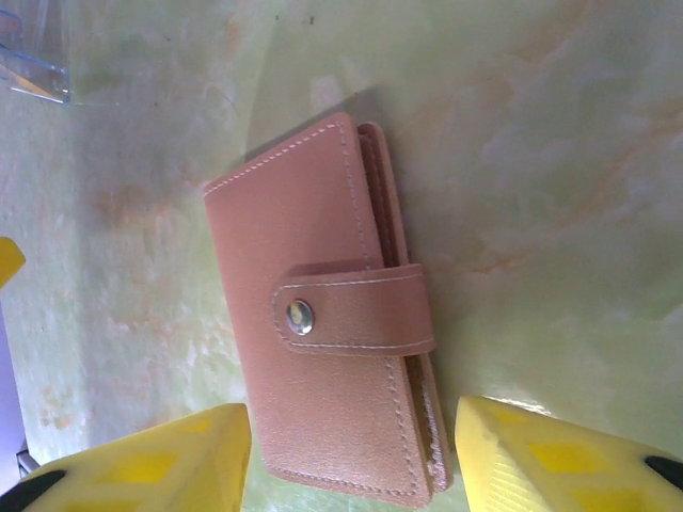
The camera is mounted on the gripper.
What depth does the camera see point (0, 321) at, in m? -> I'd estimate 0.551 m.
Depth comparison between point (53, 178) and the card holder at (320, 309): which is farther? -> Point (53, 178), by depth.
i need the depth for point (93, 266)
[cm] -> Approximately 28.4 cm.
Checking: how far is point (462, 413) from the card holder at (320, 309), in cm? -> 4.3 cm or so.
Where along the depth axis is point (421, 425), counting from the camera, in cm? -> 10.9 cm, roughly.
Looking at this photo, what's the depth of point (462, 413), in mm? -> Depth: 88 mm.
